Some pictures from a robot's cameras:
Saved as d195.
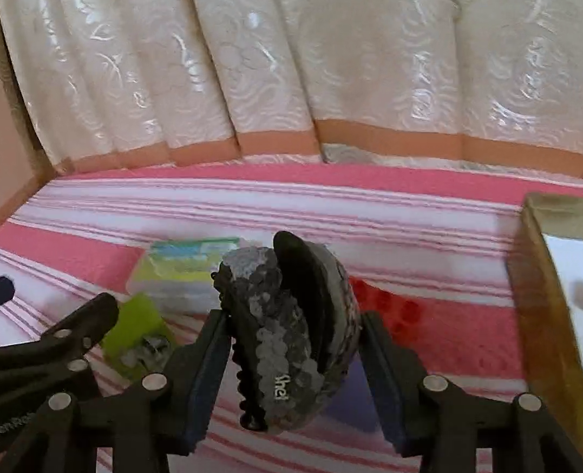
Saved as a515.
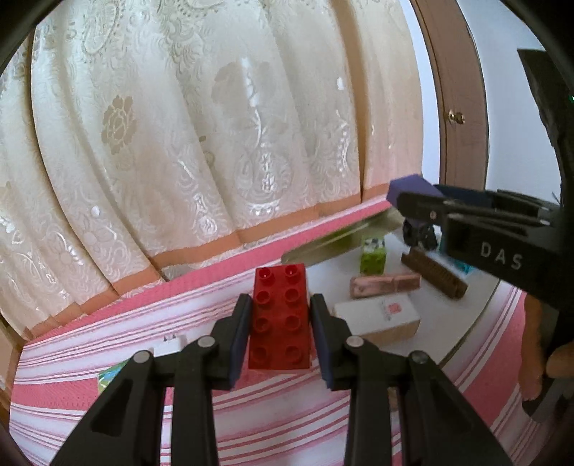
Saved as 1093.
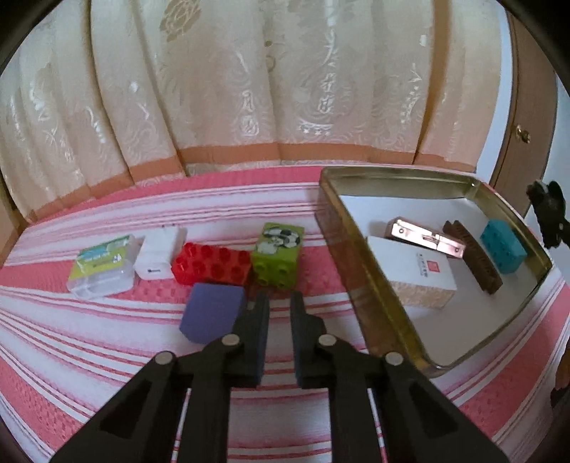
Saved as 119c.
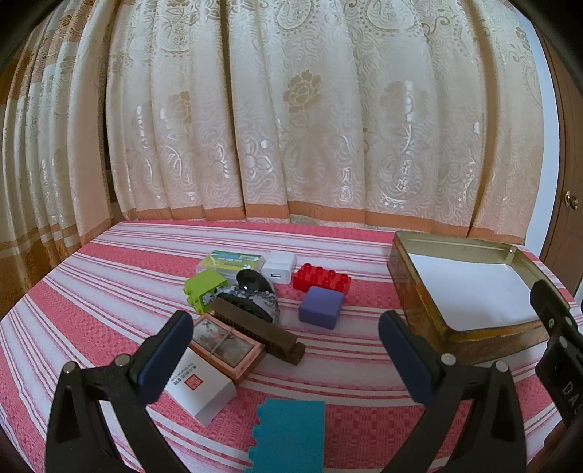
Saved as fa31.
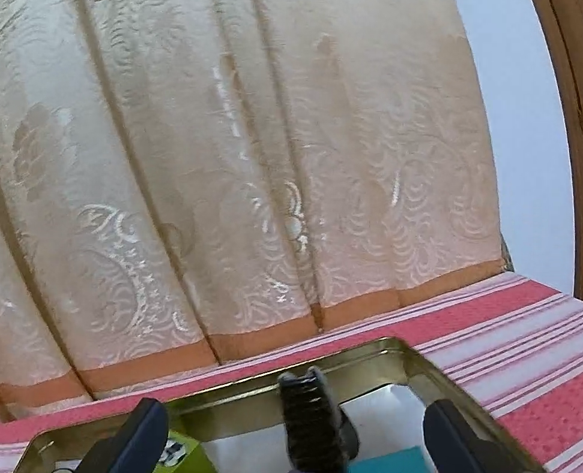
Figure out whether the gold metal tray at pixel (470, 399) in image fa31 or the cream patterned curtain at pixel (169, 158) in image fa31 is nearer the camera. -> gold metal tray
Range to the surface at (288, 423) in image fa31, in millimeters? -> 179
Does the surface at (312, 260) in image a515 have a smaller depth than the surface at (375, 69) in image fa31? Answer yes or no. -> yes
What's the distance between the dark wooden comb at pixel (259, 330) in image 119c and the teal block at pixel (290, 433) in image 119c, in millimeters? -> 97
